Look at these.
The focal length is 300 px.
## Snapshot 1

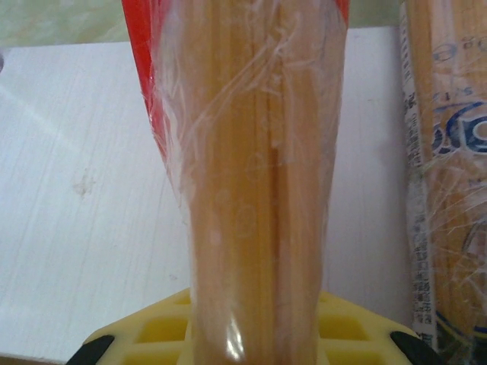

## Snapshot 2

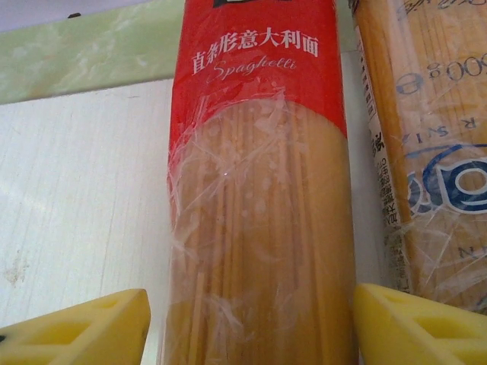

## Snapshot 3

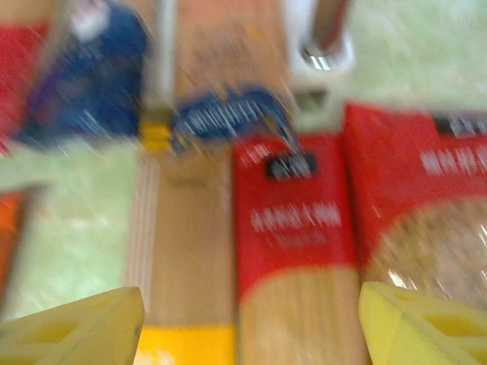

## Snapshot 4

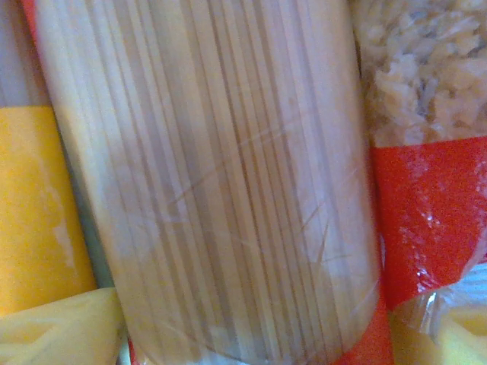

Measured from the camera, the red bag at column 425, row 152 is 67 mm away.
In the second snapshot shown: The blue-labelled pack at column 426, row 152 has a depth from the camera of 101 mm.
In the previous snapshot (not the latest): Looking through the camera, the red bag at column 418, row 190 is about 191 mm away.
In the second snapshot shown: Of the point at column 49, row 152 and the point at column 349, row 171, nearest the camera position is the point at column 349, row 171.
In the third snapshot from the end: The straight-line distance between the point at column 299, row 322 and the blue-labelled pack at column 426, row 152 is 71 mm.
